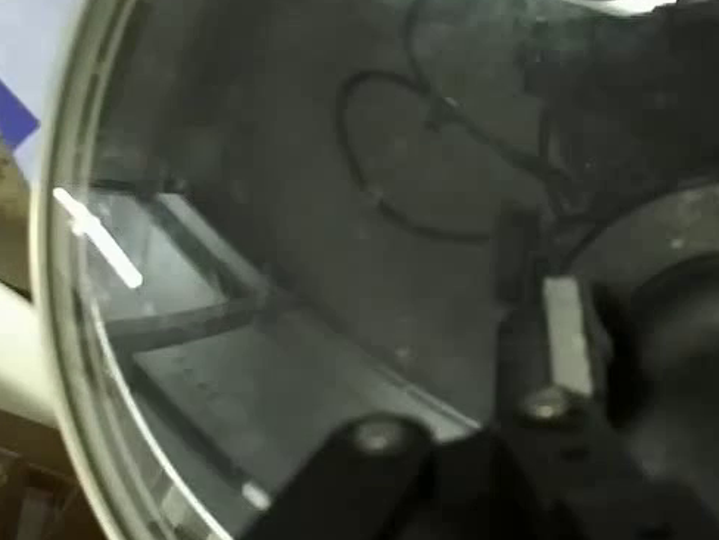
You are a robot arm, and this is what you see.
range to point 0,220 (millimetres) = 1228
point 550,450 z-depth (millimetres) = 117
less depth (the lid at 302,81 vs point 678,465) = point 678,465
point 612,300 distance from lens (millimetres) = 161
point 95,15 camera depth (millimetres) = 210
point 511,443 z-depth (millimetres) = 120
